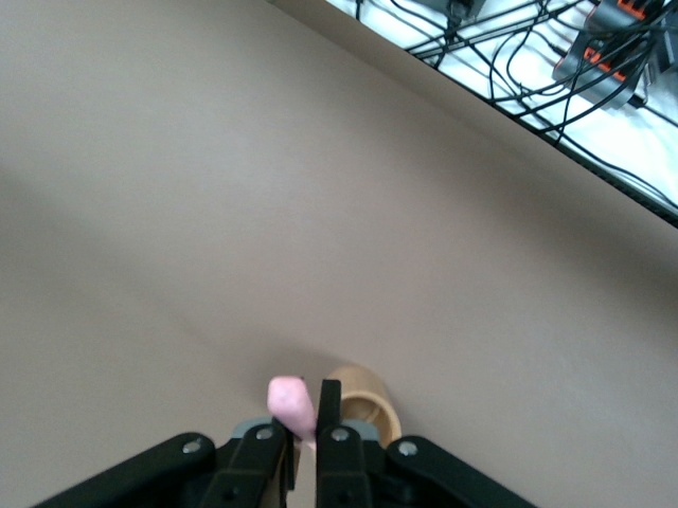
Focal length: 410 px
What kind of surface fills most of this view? A plain, smooth beige surface
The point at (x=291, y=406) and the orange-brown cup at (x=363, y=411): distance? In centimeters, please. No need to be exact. about 37 centimeters
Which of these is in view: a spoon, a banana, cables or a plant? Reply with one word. Cables
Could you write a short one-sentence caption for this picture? A black gripper reaches toward a pink object and a tan cylindrical item on a plain beige surface, with tangled wires in the corner.
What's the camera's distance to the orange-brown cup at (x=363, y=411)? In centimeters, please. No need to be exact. about 47 centimeters
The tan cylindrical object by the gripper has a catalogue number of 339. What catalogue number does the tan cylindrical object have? Number 339
